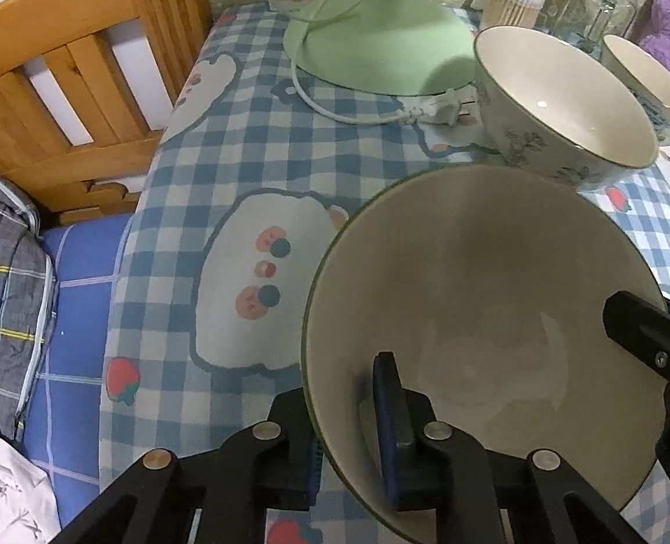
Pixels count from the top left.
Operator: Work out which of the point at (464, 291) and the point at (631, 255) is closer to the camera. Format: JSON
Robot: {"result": "point at (631, 255)"}
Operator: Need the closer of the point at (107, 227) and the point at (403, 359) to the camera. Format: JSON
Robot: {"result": "point at (403, 359)"}
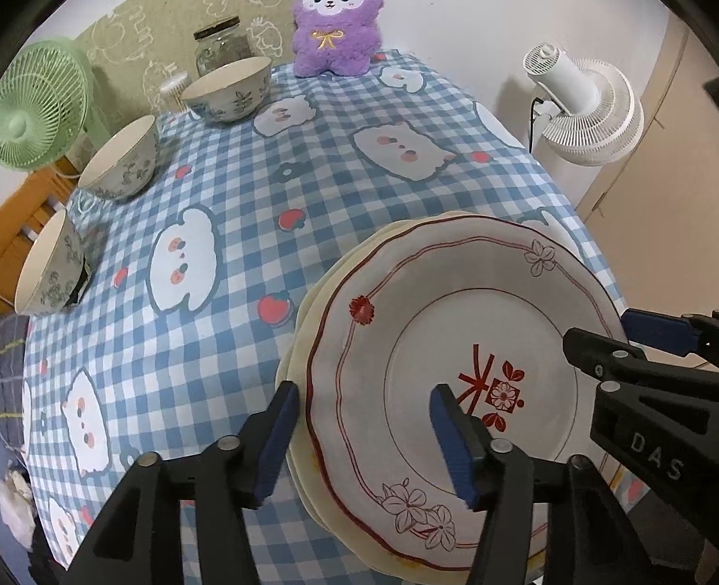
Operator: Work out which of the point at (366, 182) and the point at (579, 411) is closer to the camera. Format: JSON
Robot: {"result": "point at (579, 411)"}
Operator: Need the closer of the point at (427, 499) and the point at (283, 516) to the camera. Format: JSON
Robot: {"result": "point at (427, 499)"}
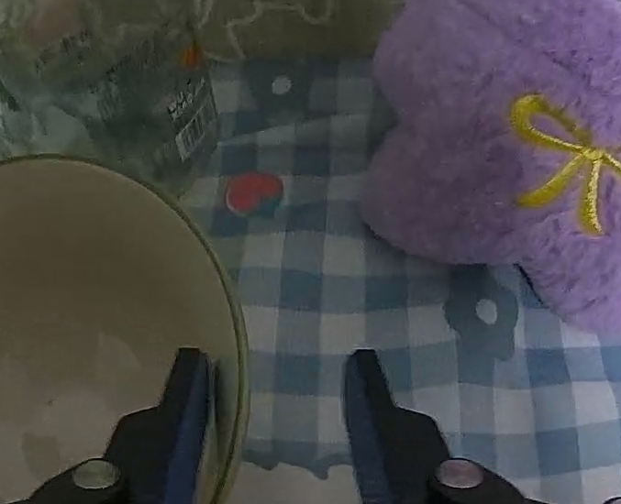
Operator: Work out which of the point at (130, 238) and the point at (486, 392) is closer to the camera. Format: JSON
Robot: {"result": "point at (130, 238)"}
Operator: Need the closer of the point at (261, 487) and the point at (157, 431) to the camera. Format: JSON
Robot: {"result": "point at (157, 431)"}
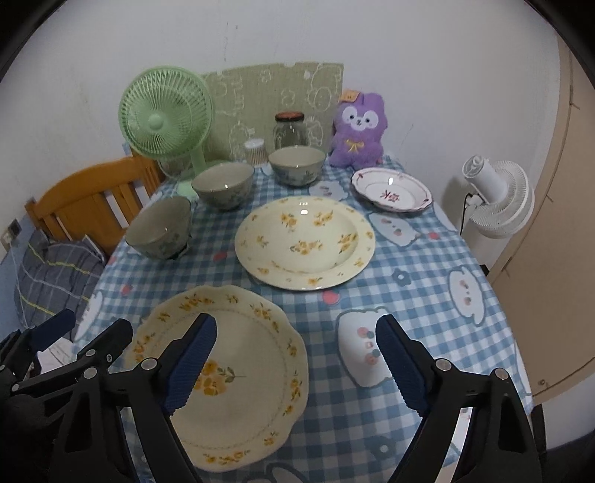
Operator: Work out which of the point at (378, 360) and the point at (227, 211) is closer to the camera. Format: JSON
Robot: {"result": "point at (378, 360)"}
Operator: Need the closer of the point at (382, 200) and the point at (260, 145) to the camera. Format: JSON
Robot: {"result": "point at (382, 200)"}
